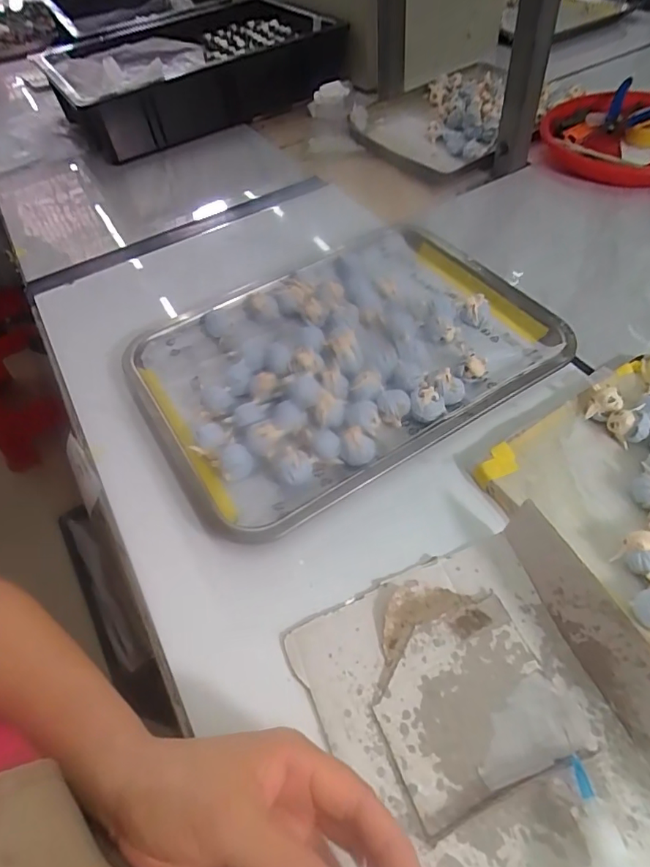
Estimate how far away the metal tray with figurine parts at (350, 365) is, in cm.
45.5
